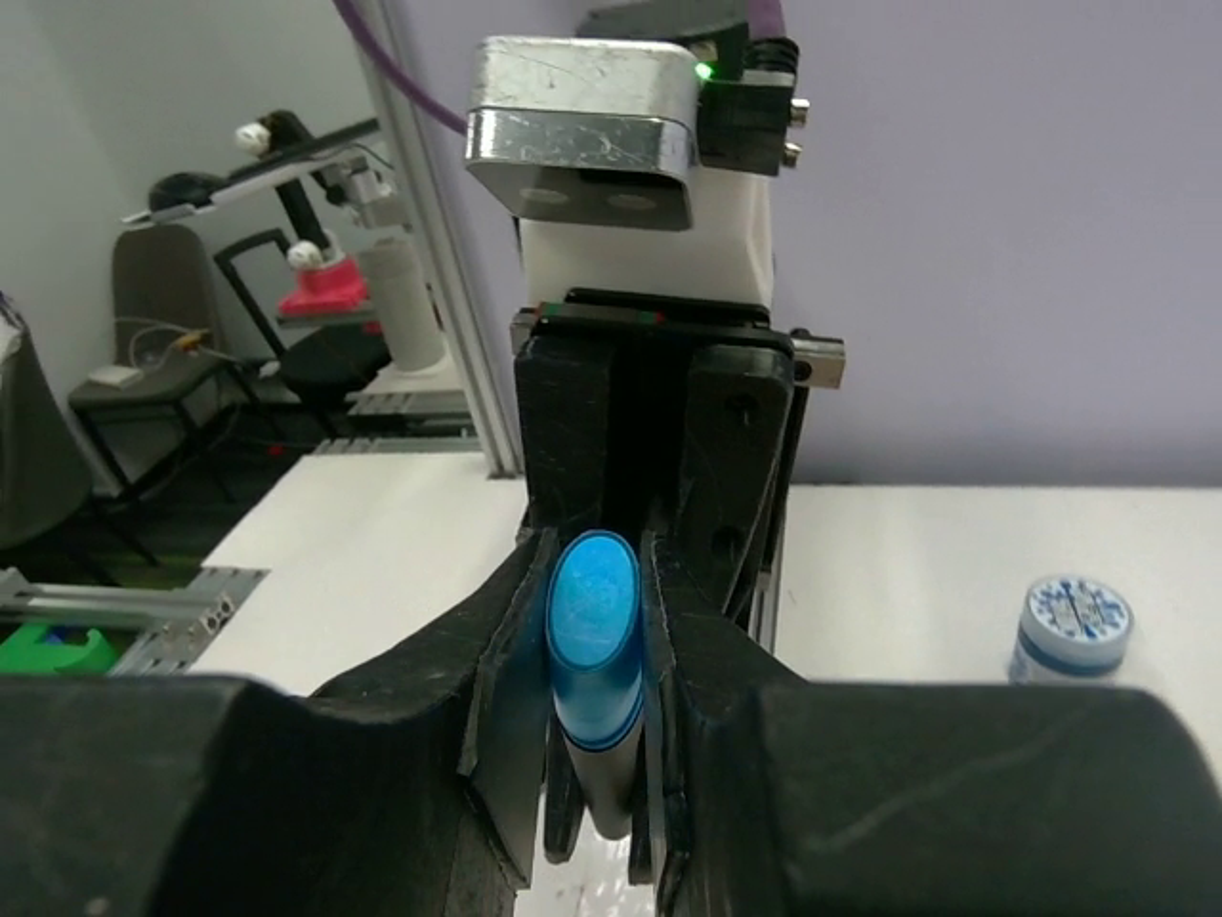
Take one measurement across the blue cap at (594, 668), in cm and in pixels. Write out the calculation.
Physical size: about 3.8 cm
Edges: (590, 532), (597, 749)
Apparent size = sqrt((597 - 590)^2 + (749 - 532)^2) = 217 px
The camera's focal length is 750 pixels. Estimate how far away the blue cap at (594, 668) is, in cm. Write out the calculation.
Distance = focal length * physical size / apparent size = 750 * 3.8 / 217 = 13.1 cm
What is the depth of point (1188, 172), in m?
0.57
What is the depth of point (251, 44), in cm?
211.9
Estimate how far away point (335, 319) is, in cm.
141.8
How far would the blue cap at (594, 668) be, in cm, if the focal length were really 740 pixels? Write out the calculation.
Distance = focal length * physical size / apparent size = 740 * 3.8 / 217 = 13.0 cm
